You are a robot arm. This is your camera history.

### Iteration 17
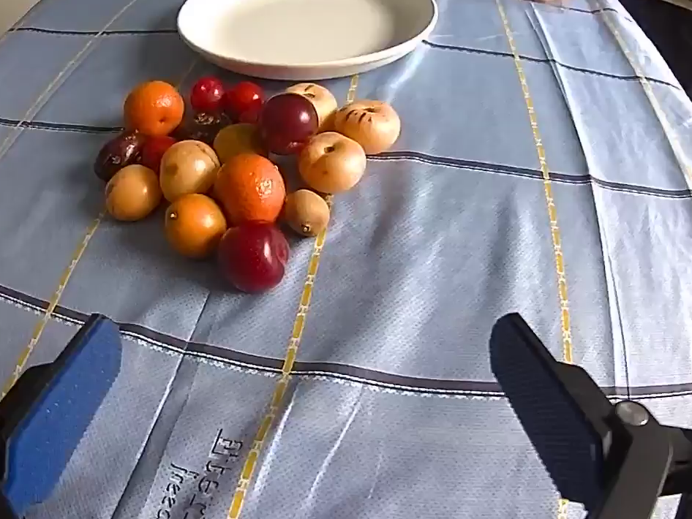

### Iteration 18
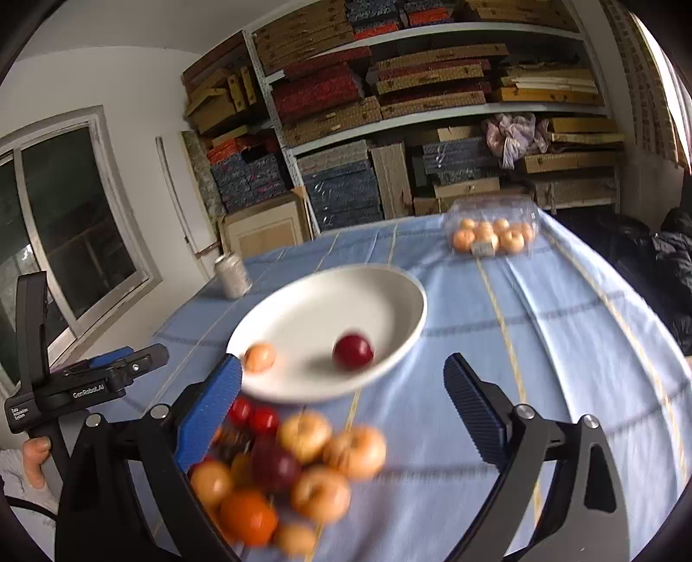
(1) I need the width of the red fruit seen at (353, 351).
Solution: The red fruit seen at (353, 351): about 0.041 metres.
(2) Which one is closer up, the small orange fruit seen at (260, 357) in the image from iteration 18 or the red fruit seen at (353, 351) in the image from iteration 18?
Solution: The red fruit is the nearer one.
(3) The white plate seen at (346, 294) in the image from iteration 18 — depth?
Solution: About 0.408 metres from the camera.
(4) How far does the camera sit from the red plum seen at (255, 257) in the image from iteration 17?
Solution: The camera is 0.237 metres from the red plum seen at (255, 257) in the image from iteration 17.
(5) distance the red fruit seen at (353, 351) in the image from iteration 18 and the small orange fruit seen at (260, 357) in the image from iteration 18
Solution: Roughly 0.114 metres.
